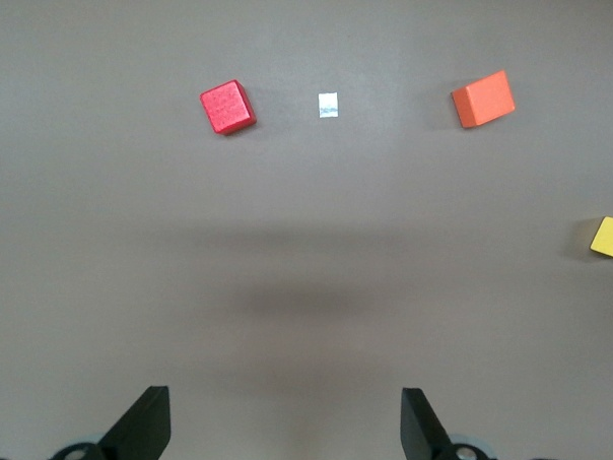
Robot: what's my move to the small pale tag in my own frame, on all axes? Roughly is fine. 3 cm to the right, 22 cm up, 37 cm forward
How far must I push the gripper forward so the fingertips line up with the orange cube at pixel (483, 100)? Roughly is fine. 33 cm
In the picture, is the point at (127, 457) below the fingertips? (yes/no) yes
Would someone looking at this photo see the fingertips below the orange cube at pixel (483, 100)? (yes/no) yes
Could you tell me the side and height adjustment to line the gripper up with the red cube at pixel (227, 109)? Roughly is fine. 9 cm to the left, 20 cm up
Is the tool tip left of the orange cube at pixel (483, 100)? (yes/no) yes
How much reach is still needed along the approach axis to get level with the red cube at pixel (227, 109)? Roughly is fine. 32 cm
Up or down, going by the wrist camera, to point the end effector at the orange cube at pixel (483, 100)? up
